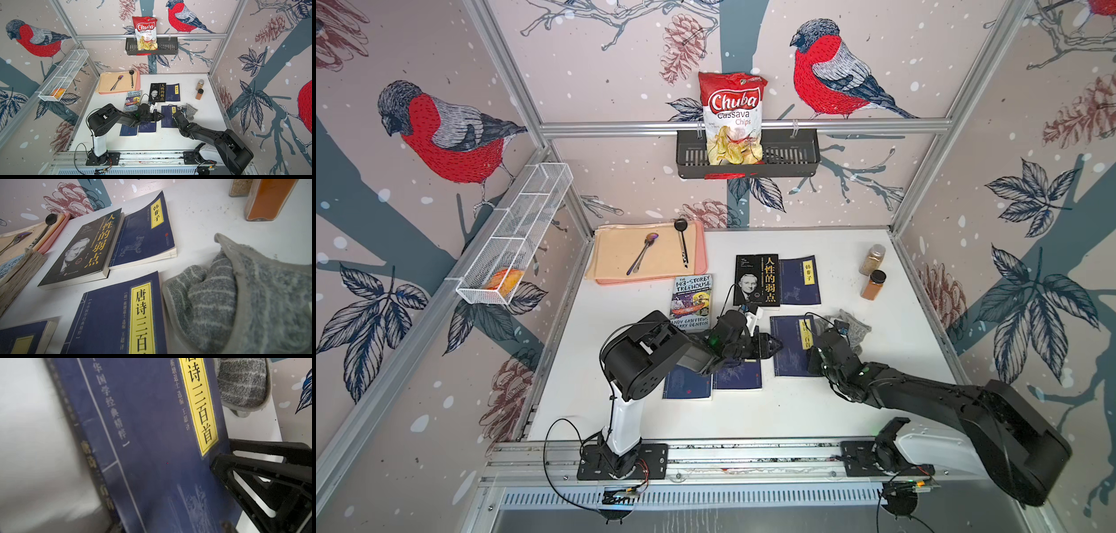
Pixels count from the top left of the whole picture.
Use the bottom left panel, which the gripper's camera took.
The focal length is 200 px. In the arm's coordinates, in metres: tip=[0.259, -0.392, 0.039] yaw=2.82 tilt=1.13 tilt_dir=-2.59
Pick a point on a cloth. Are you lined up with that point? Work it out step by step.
Cloth: at (241, 373)
Spot straight below the gripper: (143, 527)
Offset right in the image ≈ 0.108 m
Offset up in the image ≈ 0.121 m
Image right, in the arm's axes = (cos(yaw), sin(yaw)) = (cos(2.82), sin(2.82)) = (-0.949, 0.316)
Image up, in the arm's axes = (-sin(yaw), cos(yaw)) = (-0.316, -0.949)
Move = offset right * image right + offset up * image up = 0.108 * (-0.949, 0.316) + 0.121 * (-0.316, -0.949) = (-0.141, -0.081) m
Target = tip + move = (0.259, -0.392) + (-0.141, -0.081) = (0.118, -0.473) m
Distance to move = sqrt((-0.141)^2 + (-0.081)^2) = 0.163 m
Lined up (within 0.02 m)? 0.163 >= 0.02, so no
